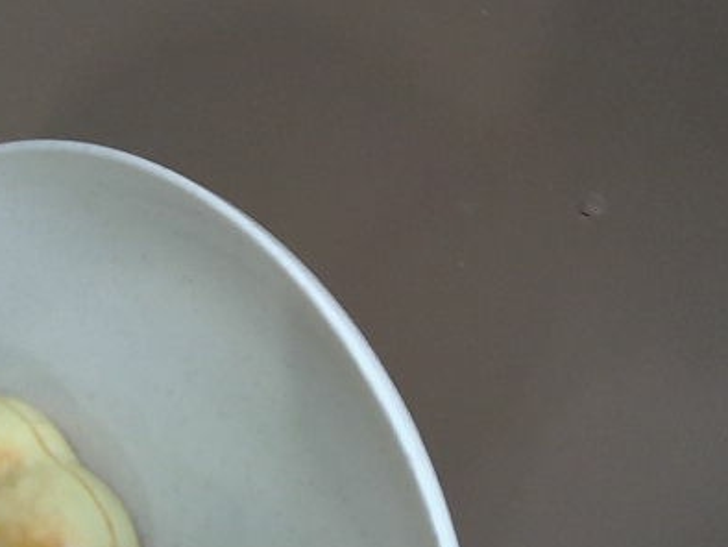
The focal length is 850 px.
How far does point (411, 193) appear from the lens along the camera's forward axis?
230 millimetres

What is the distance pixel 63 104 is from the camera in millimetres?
272

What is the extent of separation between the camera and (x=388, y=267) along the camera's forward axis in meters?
0.233

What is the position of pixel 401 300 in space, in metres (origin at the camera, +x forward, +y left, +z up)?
(0.231, -0.010, -0.007)

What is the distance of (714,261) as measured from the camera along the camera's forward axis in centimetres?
20.3

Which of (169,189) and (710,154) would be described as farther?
(710,154)

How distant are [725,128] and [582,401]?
0.075m

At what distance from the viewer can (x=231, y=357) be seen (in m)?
0.173

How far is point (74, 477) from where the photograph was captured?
0.186 m

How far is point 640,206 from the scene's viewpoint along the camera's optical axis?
0.684ft

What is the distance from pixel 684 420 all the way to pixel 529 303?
46 mm

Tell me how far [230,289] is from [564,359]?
9.1cm

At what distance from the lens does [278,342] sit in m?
0.166

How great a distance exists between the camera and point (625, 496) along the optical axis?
212 mm

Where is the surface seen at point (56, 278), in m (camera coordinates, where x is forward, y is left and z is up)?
(0.192, 0.068, -0.001)

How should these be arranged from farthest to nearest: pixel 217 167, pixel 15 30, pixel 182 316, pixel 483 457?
pixel 15 30, pixel 217 167, pixel 483 457, pixel 182 316

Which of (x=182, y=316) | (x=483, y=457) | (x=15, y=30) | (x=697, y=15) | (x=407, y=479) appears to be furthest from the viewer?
(x=15, y=30)

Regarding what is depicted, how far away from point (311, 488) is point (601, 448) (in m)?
0.082

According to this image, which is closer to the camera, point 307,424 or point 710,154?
point 307,424

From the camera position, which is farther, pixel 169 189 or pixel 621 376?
pixel 621 376

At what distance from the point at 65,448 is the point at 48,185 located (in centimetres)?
5.8

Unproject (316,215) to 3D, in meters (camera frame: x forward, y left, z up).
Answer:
(0.240, 0.013, 0.016)

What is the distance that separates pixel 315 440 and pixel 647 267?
0.095m
